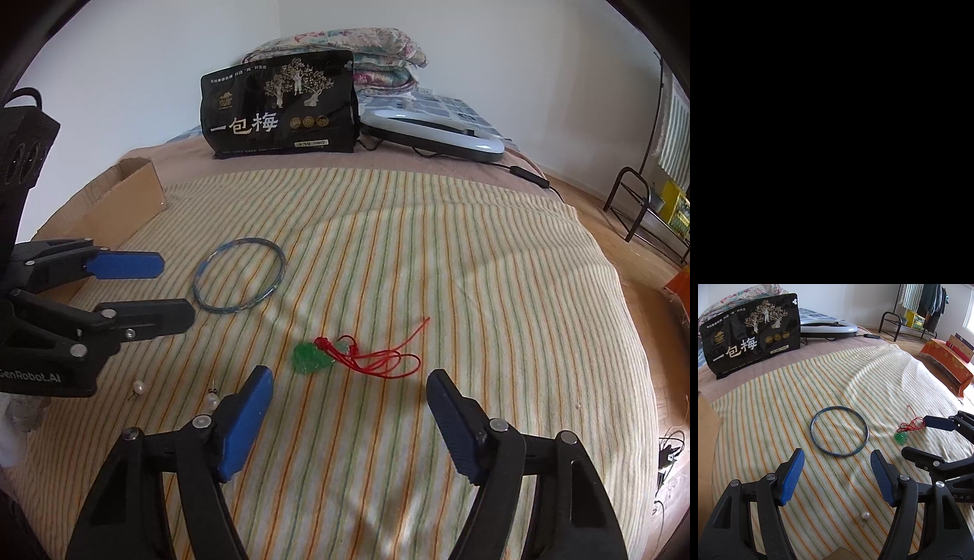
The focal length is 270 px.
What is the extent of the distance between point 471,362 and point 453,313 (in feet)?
0.107

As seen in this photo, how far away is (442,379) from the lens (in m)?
0.096

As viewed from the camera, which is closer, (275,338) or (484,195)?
(275,338)

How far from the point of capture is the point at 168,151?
42.4cm

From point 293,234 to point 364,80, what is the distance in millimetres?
994

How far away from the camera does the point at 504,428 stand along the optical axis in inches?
2.55

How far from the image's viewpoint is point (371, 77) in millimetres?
759

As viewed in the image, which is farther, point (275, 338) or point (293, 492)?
point (275, 338)

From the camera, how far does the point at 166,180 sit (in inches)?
12.22

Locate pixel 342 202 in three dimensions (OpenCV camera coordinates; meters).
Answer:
(-0.004, -0.086, 0.224)

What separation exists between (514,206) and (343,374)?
252 millimetres

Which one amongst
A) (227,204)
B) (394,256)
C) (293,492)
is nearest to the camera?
(293,492)

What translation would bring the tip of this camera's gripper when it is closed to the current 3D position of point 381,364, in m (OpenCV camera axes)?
(0.016, -0.004, 0.002)

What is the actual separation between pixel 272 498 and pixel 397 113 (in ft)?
1.949

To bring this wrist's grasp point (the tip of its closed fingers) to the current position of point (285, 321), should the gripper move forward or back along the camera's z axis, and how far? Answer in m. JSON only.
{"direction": "forward", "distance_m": 0.019}

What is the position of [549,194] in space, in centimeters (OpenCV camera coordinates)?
(29.6, -15.3, 28.1)

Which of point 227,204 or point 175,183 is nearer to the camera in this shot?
point 227,204

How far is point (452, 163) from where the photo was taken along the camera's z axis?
306 millimetres

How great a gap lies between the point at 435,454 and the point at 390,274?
10.9 cm

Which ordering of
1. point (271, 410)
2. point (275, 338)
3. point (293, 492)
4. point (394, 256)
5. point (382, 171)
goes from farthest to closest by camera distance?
1. point (382, 171)
2. point (394, 256)
3. point (275, 338)
4. point (271, 410)
5. point (293, 492)

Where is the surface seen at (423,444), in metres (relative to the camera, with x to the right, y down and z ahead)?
(0.034, 0.066, 0.105)

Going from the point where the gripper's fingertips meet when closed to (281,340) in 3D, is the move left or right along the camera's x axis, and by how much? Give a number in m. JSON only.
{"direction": "left", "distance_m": 0.037}

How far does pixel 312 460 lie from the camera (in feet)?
0.335

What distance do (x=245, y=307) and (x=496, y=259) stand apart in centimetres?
18.0

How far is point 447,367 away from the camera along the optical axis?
5.07 inches

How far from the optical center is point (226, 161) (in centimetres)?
33.0

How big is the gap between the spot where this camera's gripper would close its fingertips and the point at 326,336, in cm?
2.4
